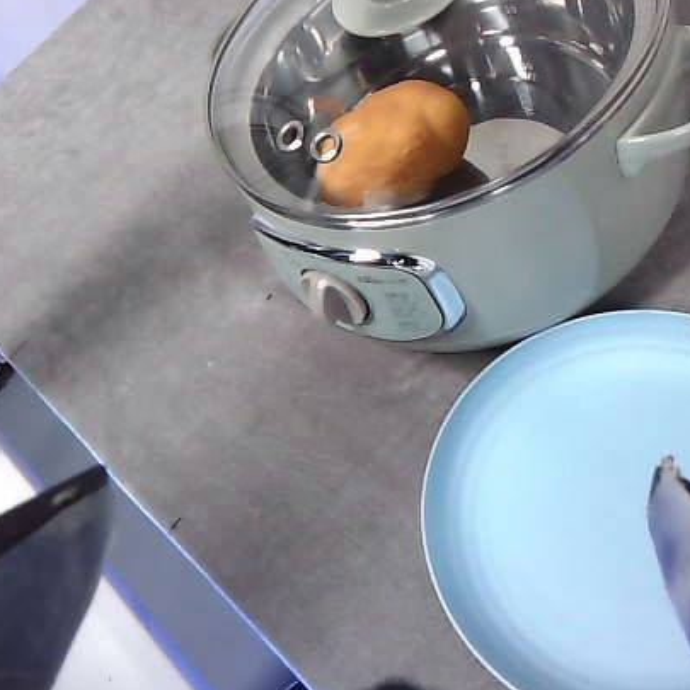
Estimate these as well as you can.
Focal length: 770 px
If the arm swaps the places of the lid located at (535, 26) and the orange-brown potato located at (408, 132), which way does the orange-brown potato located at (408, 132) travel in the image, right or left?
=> right
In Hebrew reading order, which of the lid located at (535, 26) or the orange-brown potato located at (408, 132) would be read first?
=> the lid
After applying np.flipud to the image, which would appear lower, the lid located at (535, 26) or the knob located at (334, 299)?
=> the lid
